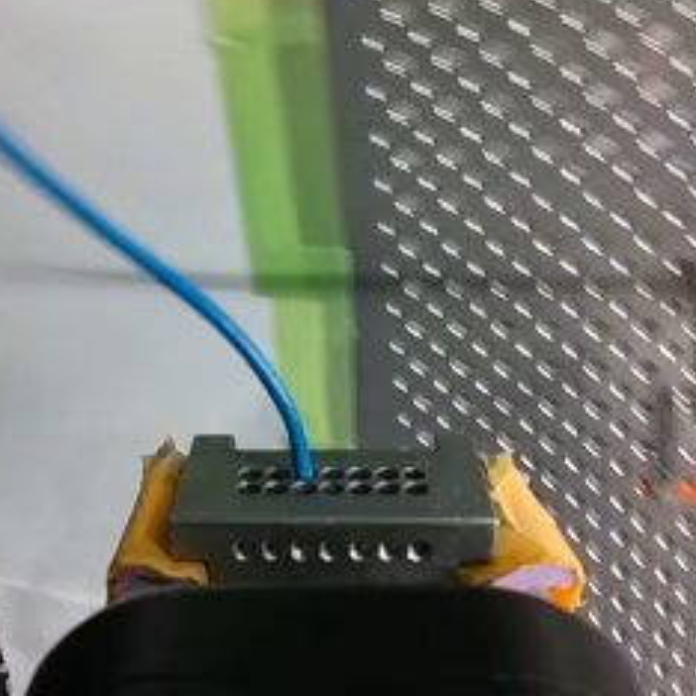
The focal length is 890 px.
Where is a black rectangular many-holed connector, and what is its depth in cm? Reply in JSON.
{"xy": [391, 522], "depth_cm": 11.3}
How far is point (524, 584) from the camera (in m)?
0.115
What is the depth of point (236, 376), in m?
0.472
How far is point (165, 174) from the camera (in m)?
0.434
